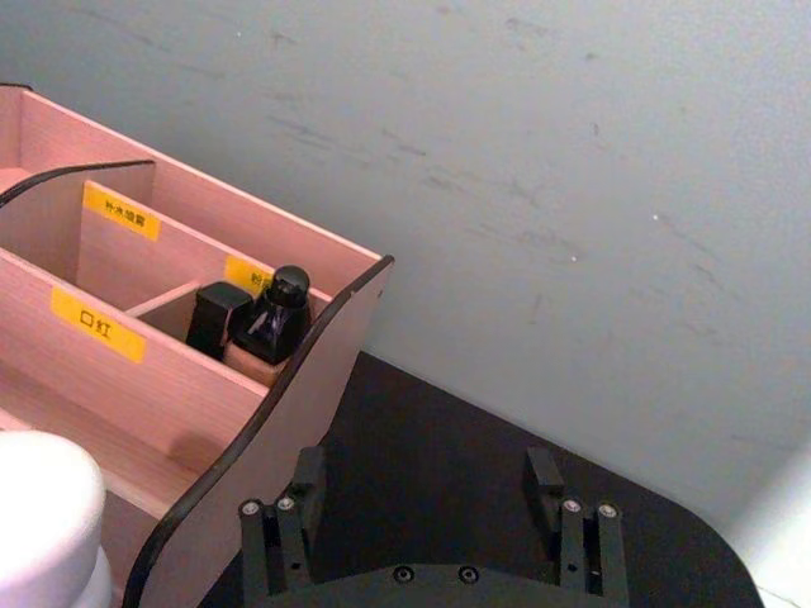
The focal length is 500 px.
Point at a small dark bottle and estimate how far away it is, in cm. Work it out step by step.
Pixel: (276, 323)
Endpoints: (255, 355), (307, 276)
Apparent size = √((307 - 255)² + (355 - 276)²) = 95 px
True size ≈ 4.1 cm
Depth = focal length × true size / apparent size = 500 × 4.1 / 95 = 21.6 cm
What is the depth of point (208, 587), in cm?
22.9
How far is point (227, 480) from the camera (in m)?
0.180
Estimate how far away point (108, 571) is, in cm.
12.2
